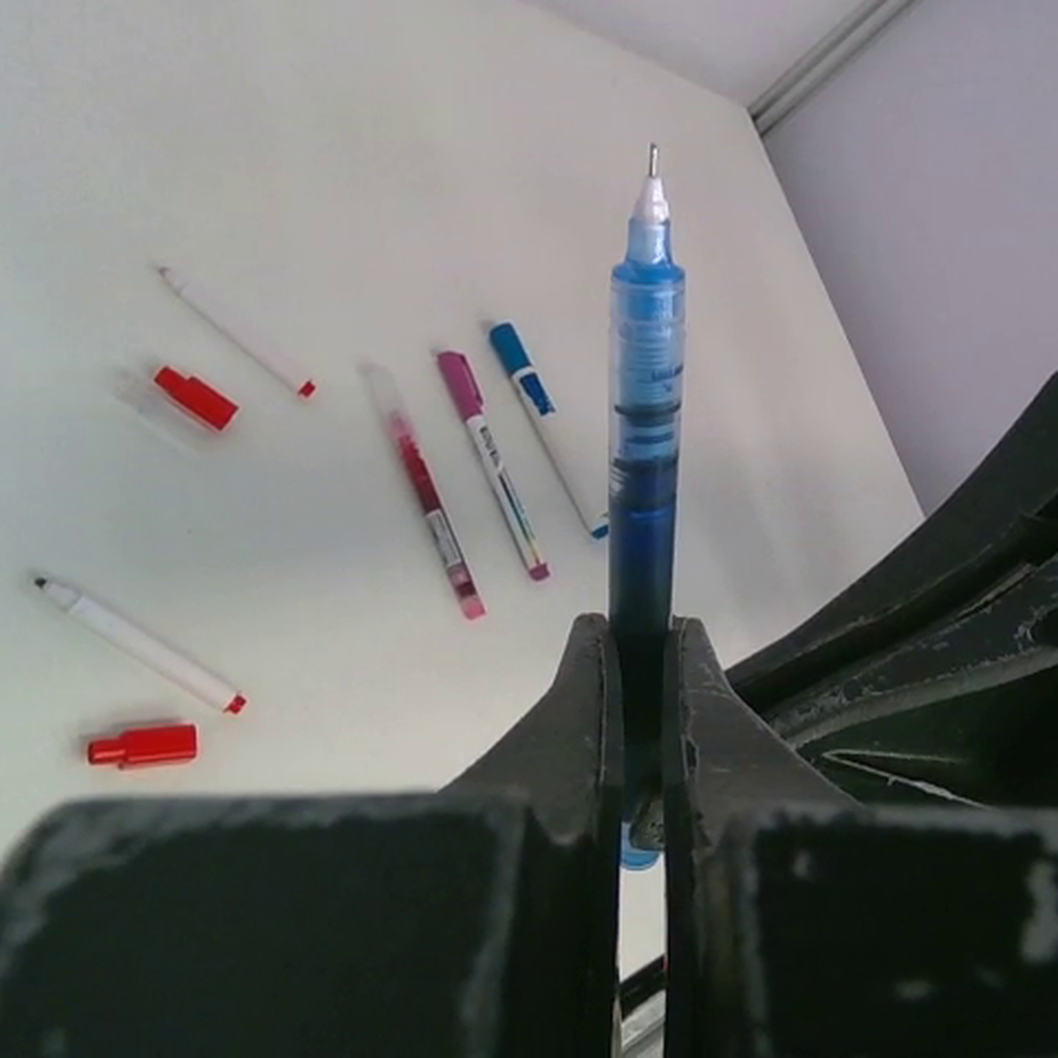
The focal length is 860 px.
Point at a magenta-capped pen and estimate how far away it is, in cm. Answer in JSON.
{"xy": [457, 373], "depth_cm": 48.7}
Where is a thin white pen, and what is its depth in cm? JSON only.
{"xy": [157, 655], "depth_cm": 32.9}
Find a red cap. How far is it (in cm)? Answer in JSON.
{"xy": [188, 391], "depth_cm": 37.3}
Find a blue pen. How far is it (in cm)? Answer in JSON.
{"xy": [585, 490], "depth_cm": 52.6}
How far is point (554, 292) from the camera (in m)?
0.584
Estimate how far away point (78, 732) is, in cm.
30.5
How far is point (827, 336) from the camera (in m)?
0.855
